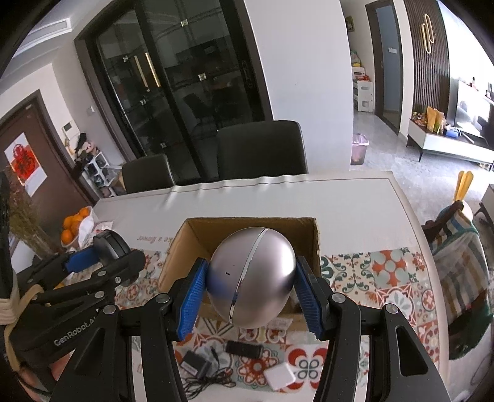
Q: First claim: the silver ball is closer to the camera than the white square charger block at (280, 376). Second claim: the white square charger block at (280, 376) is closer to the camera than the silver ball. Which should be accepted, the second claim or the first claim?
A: the first claim
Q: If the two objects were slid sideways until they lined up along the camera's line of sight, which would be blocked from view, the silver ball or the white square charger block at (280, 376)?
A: the white square charger block
